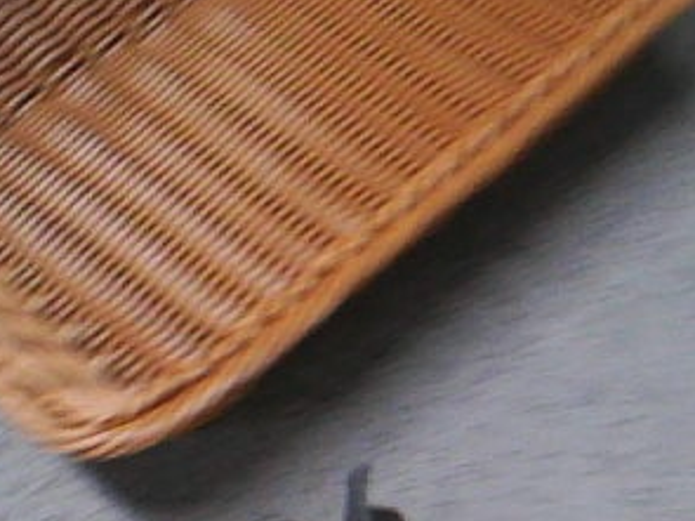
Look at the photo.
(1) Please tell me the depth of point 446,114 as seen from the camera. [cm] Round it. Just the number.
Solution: 47
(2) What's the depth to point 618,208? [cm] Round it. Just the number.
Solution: 44
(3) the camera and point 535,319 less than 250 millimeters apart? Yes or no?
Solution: No
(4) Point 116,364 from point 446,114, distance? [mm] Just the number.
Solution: 167
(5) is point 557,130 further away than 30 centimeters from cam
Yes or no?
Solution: Yes
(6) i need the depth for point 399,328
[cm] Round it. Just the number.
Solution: 42
